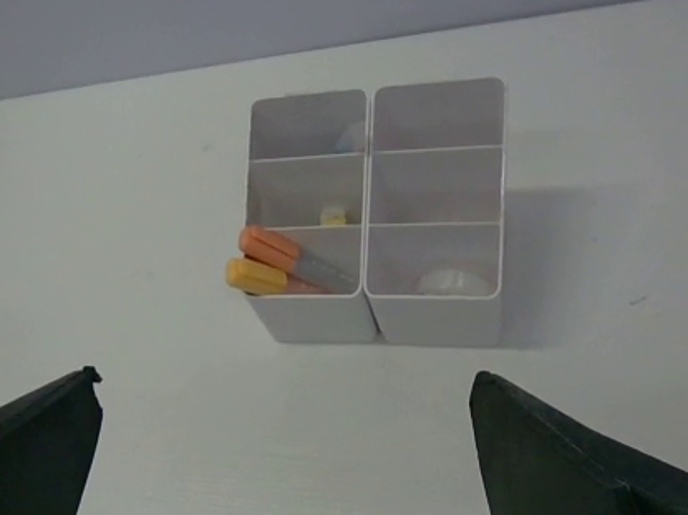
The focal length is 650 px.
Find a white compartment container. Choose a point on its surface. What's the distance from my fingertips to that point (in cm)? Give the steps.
Where the fingertips would meet: at (282, 388), depth: about 14.9 cm
White compartment container: at (435, 186), depth: about 48.9 cm
Ahead = object depth - fingertip depth = 48.9 - 14.9 = 34.0 cm
Right of the fingertips: about 10.1 cm
Down from the fingertips: about -10.8 cm
Straight-line distance = sqrt(ahead^2 + right^2 + down^2) = sqrt(34.0^2 + 10.1^2 + (-10.8)^2) = 37.1 cm
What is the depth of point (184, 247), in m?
0.632
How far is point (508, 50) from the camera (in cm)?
66.4
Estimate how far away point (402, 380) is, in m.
0.497
